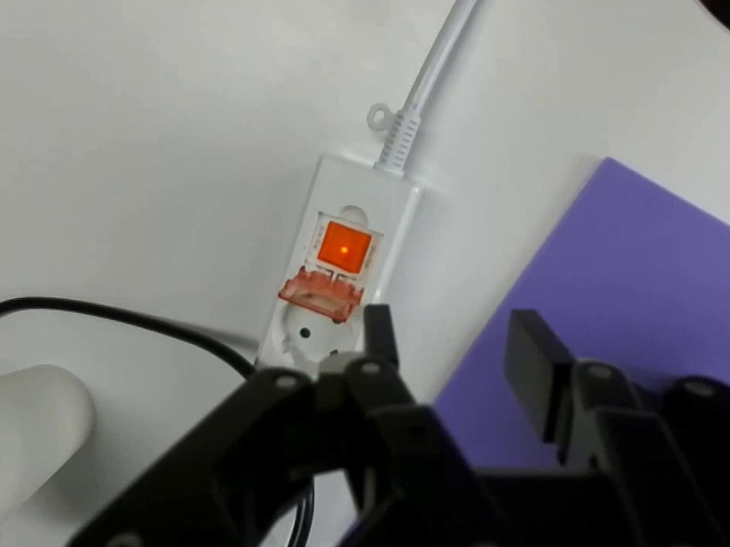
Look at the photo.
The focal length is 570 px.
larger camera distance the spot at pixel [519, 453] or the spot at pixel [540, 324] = The spot at pixel [519, 453]
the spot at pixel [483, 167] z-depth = 29.6 cm
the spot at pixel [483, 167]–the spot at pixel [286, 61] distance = 11.7 cm
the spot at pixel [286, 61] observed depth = 30.1 cm
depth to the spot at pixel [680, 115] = 27.6 cm
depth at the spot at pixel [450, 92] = 29.2 cm
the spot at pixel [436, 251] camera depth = 30.9 cm
